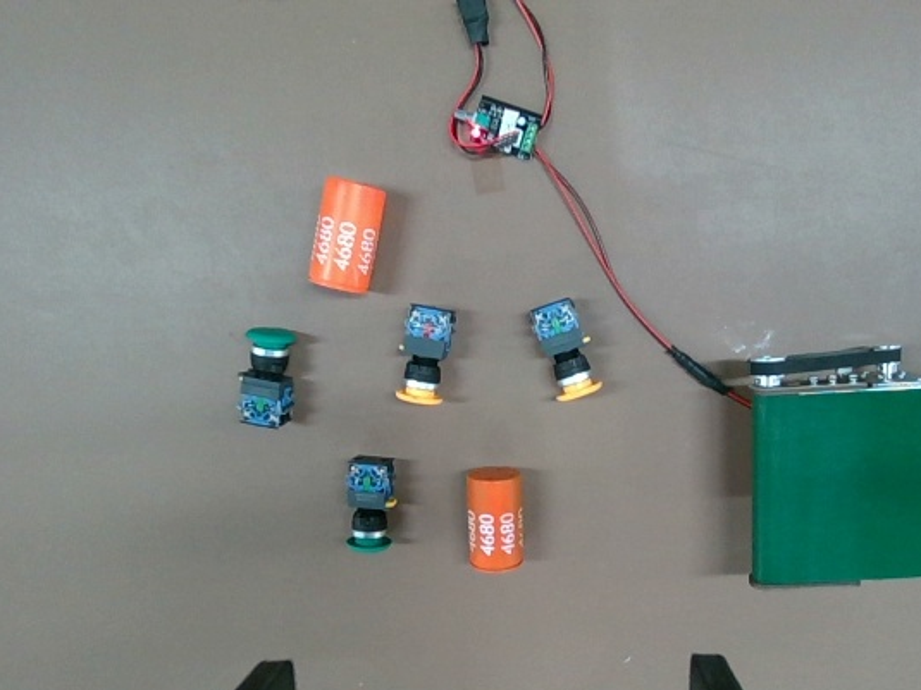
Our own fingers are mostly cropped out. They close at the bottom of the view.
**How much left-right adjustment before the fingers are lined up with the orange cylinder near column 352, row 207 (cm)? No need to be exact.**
13 centimetres to the left, approximately.

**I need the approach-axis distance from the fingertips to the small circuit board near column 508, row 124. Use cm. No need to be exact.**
Roughly 37 centimetres.

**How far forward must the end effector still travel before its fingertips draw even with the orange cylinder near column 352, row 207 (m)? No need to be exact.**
Something like 0.35 metres.

